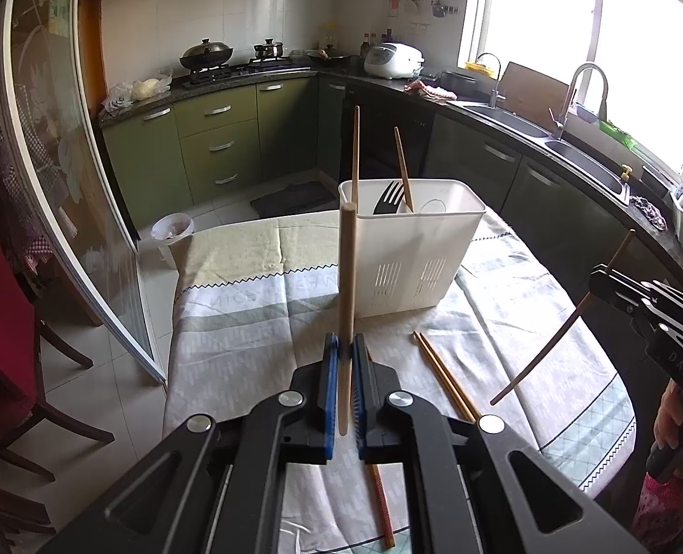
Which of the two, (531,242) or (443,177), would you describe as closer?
(531,242)

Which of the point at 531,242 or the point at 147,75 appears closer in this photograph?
the point at 531,242

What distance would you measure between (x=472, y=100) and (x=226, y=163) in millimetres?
1404

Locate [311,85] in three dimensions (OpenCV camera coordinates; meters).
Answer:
(-0.181, -1.149, 1.476)

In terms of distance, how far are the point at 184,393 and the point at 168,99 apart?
1467 mm

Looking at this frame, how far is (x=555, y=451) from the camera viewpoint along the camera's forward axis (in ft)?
0.753

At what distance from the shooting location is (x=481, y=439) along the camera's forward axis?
0.204 ft

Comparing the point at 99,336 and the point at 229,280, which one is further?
the point at 99,336

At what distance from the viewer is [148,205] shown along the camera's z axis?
4.568ft

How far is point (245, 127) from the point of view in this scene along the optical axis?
1450 mm

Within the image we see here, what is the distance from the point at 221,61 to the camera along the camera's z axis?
1234mm

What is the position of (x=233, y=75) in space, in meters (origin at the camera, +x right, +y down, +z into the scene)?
(-0.624, -1.152, 1.291)

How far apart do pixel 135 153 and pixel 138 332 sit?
3.075 ft

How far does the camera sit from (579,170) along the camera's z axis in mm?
655

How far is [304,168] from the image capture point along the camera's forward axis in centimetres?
189.4

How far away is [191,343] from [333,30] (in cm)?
242.4

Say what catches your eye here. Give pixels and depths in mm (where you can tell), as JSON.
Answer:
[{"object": "pale chopstick", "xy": [346, 264]}, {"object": "sink", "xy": [587, 169]}, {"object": "dark fork", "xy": [390, 195], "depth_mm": 297}, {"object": "white utensil holder", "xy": [412, 255], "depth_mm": 288}, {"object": "patterned tablecloth", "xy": [250, 340], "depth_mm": 331}]

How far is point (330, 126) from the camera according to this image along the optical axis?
1.597m
